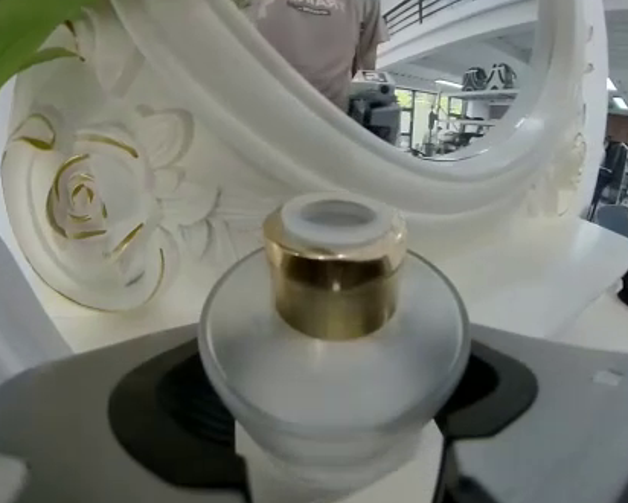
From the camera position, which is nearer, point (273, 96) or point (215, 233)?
point (273, 96)

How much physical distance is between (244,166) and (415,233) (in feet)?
0.41

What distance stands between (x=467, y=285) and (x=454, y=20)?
4095 millimetres

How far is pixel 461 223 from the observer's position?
0.559 ft

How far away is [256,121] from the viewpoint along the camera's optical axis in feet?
0.31

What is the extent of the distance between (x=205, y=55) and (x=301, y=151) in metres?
0.06

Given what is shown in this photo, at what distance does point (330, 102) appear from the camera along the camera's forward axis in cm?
10.2

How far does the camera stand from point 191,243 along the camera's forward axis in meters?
0.13

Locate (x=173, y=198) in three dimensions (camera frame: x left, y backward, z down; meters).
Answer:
(0.075, -0.111, -0.026)

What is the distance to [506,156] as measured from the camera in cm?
16.8

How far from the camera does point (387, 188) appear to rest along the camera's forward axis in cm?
12.8

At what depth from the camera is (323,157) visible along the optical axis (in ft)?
0.36

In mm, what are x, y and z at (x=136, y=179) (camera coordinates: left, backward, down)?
(89, -95, -32)

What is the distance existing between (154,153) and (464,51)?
4434 mm

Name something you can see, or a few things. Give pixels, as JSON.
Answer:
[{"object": "round frosted-glass bottle", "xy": [334, 337]}]

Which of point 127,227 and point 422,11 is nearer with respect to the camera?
point 127,227

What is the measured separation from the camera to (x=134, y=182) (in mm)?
95

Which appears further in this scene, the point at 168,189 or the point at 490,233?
the point at 490,233
